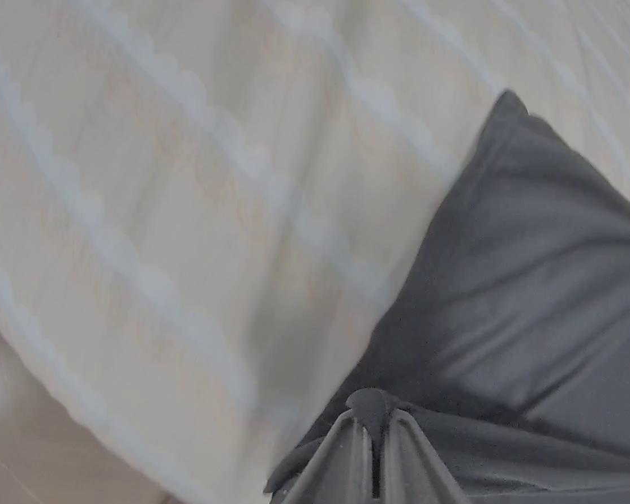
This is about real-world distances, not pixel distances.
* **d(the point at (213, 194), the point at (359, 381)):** 11.5 cm
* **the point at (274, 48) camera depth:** 14.1 cm
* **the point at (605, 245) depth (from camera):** 14.7 cm
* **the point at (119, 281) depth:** 13.5 cm
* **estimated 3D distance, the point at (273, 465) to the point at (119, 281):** 12.1 cm
